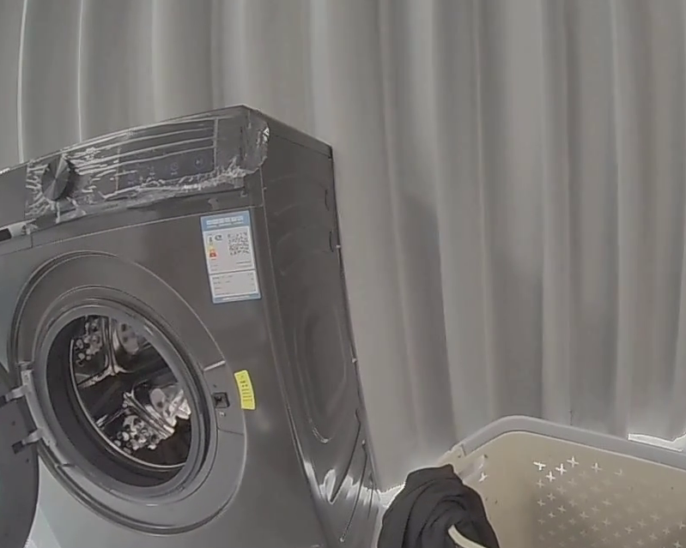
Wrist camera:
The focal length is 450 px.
**Question:** Which one is less deep in the scene, the spot at column 437, row 9 or the spot at column 615, row 537?
**Answer:** Of the spot at column 437, row 9 and the spot at column 615, row 537, the shallower in depth is the spot at column 615, row 537.

**Question:** Need the camera-distance difference: the spot at column 171, row 9 minus the spot at column 203, row 263.
**Answer:** With the spot at column 203, row 263 set to zero depth, the spot at column 171, row 9 sits at 423 mm.

**Question:** What is the distance between the camera and the spot at column 410, row 380?
**Answer:** The distance from the camera to the spot at column 410, row 380 comes out to 1070 mm.

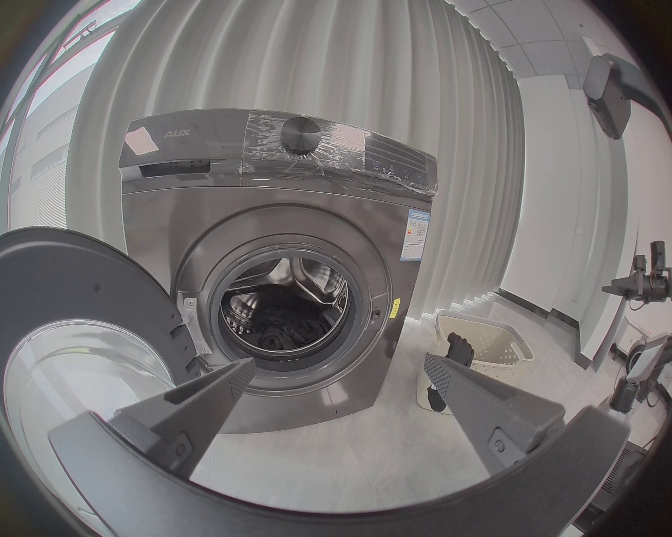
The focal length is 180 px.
**Question:** Which one is less deep in the scene, the spot at column 238, row 309 or the spot at column 263, row 112?
**Answer:** Of the spot at column 238, row 309 and the spot at column 263, row 112, the shallower in depth is the spot at column 263, row 112.

**Question:** Need the camera-distance difference: the spot at column 312, row 349 minus the spot at column 307, row 176.
**Answer:** With the spot at column 307, row 176 set to zero depth, the spot at column 312, row 349 sits at 212 mm.

**Question:** What is the distance between the camera and the spot at column 344, row 230?
**Answer:** The distance from the camera to the spot at column 344, row 230 comes out to 316 mm.

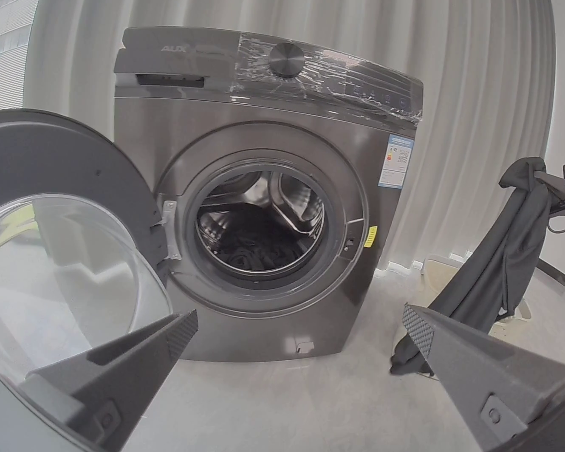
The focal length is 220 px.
**Question:** Which one is less deep in the scene, the spot at column 180, row 171 or the spot at column 167, row 50?
**Answer:** Of the spot at column 180, row 171 and the spot at column 167, row 50, the shallower in depth is the spot at column 167, row 50.

**Question:** What is the distance between the camera and the spot at column 213, row 257?
**Answer:** The distance from the camera to the spot at column 213, row 257 comes out to 535 mm.

